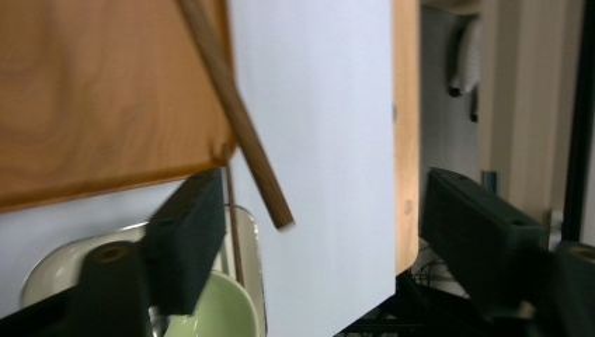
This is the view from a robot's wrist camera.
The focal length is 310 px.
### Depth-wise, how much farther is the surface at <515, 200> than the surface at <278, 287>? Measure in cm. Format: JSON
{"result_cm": 89.0}

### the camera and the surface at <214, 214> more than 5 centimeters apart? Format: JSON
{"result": true}

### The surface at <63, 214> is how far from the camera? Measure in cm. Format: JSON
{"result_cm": 18.3}

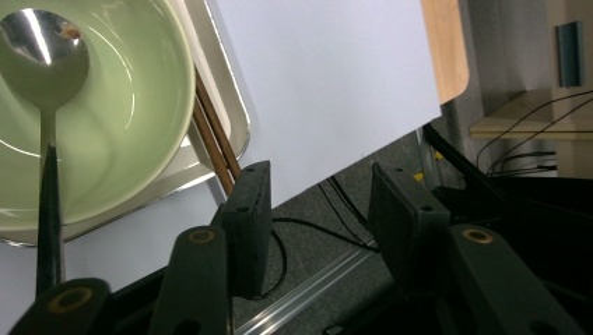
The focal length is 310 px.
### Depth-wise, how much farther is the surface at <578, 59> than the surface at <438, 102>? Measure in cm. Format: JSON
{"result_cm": 66.7}

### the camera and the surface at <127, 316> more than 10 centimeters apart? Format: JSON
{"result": false}

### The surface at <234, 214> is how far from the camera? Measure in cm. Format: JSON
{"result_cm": 7.2}

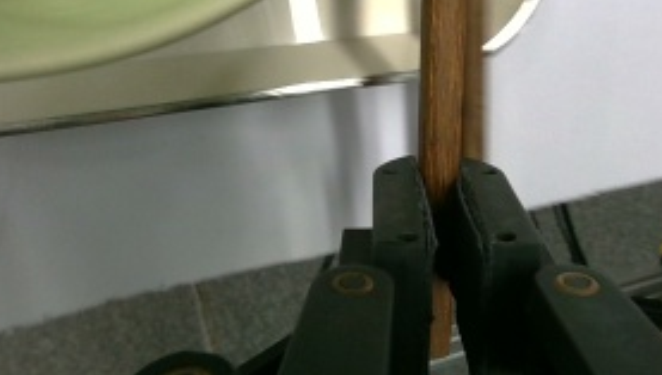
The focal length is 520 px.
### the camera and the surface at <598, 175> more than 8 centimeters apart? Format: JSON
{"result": true}

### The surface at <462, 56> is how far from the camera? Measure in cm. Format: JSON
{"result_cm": 9.0}

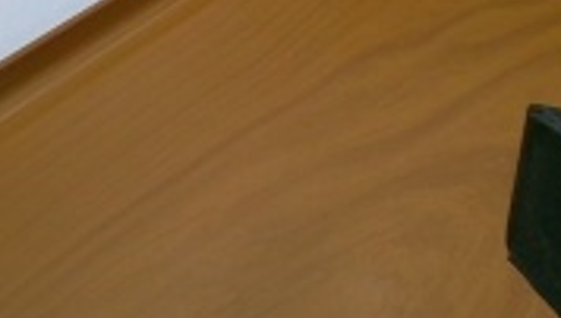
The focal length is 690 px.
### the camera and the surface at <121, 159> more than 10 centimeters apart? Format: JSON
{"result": true}

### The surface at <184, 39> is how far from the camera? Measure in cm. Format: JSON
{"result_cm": 22.9}

